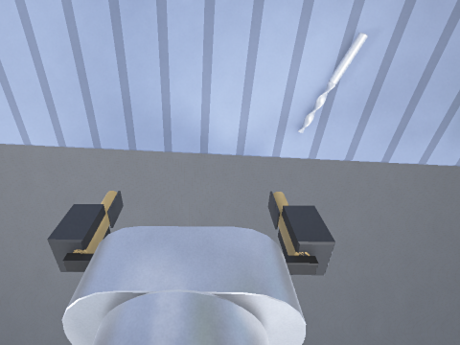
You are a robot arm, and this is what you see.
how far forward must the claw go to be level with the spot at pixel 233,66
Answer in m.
approx. 0.048 m
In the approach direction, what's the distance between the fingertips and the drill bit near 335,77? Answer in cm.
approx. 4.1 cm
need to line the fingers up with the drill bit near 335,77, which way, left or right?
right
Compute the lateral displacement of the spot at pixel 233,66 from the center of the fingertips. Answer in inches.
right by 1.1 in
